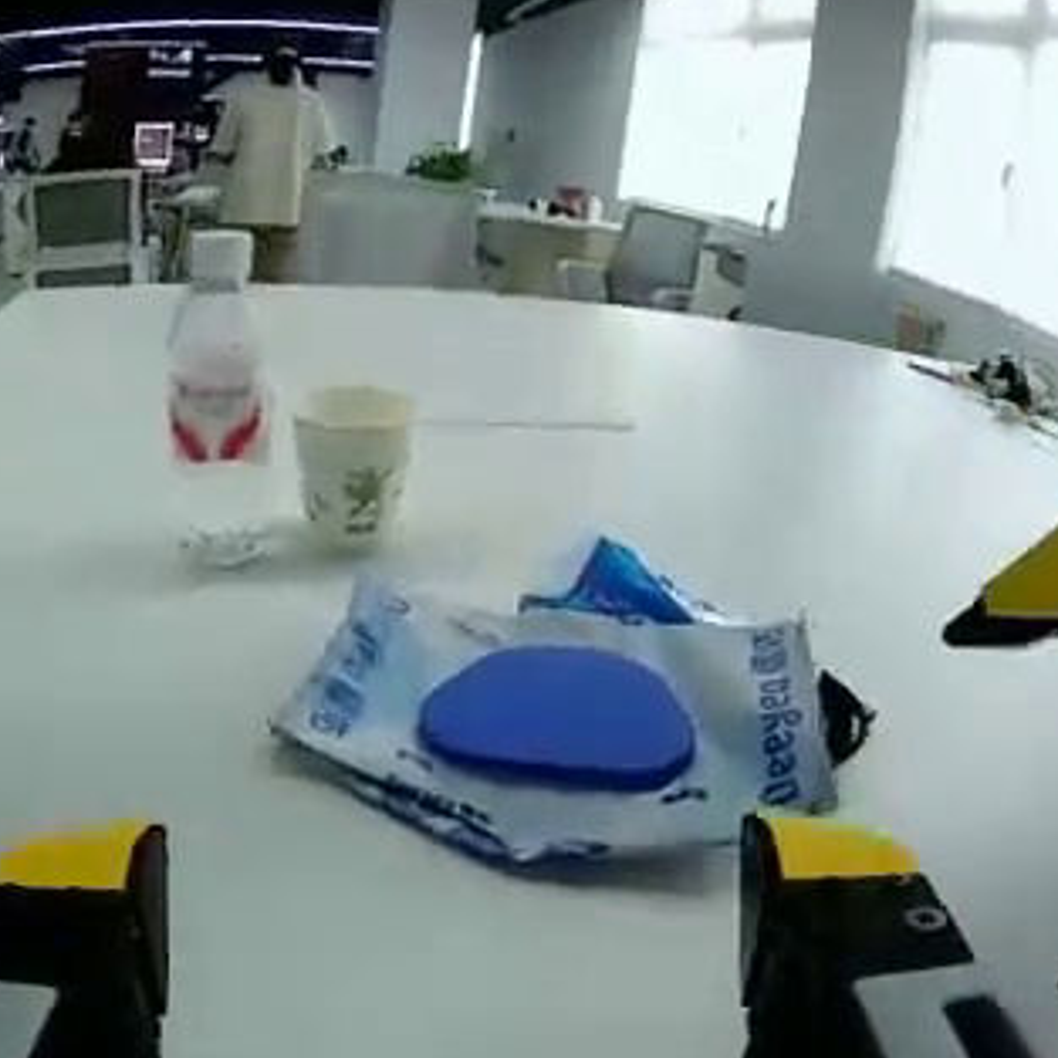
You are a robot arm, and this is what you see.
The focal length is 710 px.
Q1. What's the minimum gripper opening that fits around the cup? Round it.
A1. The true width of the cup is 6 centimeters.

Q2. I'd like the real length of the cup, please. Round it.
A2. In the real world, the longest dimension of the cup is about 10 centimeters.

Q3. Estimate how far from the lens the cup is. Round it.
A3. The cup has a depth from the camera of 39 centimeters.

